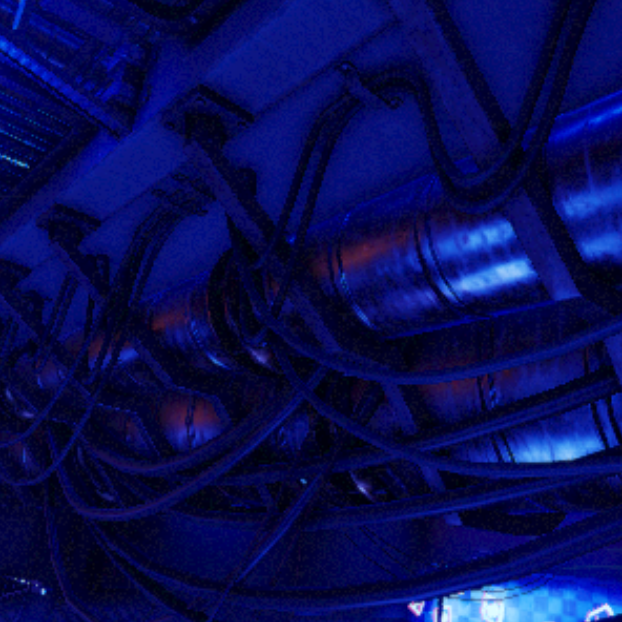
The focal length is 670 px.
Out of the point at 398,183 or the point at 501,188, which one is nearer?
the point at 501,188

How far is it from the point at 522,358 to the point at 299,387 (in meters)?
1.35

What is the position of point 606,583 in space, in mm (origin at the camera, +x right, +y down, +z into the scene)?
(9030, 8293, 19710)

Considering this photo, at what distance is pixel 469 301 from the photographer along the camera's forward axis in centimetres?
342

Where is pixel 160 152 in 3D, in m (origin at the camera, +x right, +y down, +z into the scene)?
(-0.89, -0.95, 4.14)

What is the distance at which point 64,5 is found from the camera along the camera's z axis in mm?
3944

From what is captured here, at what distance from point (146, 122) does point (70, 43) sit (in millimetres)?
6551

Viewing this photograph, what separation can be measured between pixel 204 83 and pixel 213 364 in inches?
93.6

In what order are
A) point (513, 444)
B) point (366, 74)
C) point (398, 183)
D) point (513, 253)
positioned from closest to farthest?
point (513, 253) < point (366, 74) < point (513, 444) < point (398, 183)

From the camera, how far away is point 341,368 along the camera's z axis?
2745 millimetres

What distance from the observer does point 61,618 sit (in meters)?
19.4

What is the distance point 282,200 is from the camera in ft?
15.3

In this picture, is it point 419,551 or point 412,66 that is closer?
point 412,66

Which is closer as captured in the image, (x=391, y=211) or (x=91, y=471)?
(x=391, y=211)

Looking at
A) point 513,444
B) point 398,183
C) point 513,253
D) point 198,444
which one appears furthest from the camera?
point 198,444

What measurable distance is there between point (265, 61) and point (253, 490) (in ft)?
14.0

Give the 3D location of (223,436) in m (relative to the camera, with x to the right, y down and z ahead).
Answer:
(-0.72, 1.07, 5.73)

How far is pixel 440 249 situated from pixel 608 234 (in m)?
0.84

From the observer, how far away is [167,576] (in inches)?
222

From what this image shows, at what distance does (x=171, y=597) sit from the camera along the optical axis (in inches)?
231

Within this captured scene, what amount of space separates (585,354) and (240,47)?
7.77 ft

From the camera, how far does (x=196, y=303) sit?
16.7 ft

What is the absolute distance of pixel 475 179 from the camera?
2555 mm
